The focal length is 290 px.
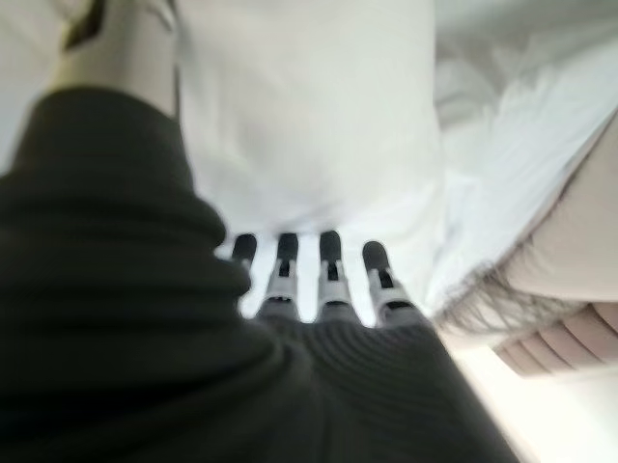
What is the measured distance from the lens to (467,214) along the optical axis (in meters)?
0.400

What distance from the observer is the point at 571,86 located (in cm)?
27.5

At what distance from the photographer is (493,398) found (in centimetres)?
176.0

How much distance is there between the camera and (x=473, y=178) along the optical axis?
0.329 metres

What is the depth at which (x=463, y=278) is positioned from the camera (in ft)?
2.389
